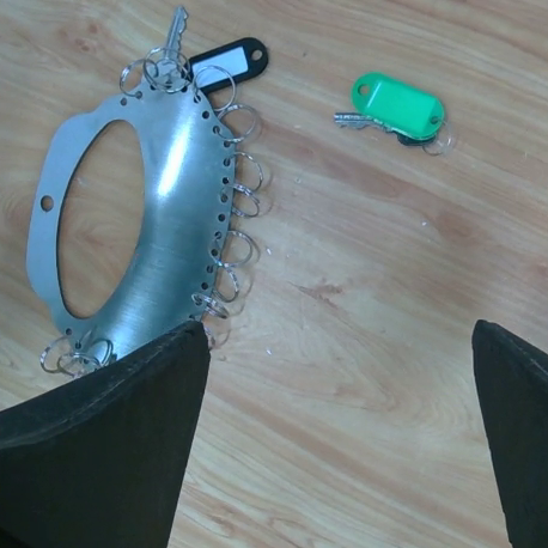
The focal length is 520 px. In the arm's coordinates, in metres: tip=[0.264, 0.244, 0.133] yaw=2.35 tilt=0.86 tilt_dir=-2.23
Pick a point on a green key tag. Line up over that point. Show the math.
Green key tag: at (407, 110)
Going straight down, the gripper lands at: (367, 298)
Offset right in the picture ≈ 0.021 m
Offset up in the picture ≈ 0.093 m
Picture right, in the arm's axes = (cos(yaw), sin(yaw)) = (cos(2.35), sin(2.35)) = (-0.703, 0.711)
Picture up, in the arm's axes = (-sin(yaw), cos(yaw)) = (-0.711, -0.703)
Move = offset right * picture right + offset up * picture up = 0.021 * (-0.703, 0.711) + 0.093 * (-0.711, -0.703) = (-0.081, -0.050) m
New position = tip + move = (0.264, 0.244) + (-0.081, -0.050) = (0.183, 0.194) m
Length of the move = sqrt((-0.081)^2 + (-0.050)^2) = 0.095 m
Already lined up (within 0.02 m)? 0.095 >= 0.02, so no
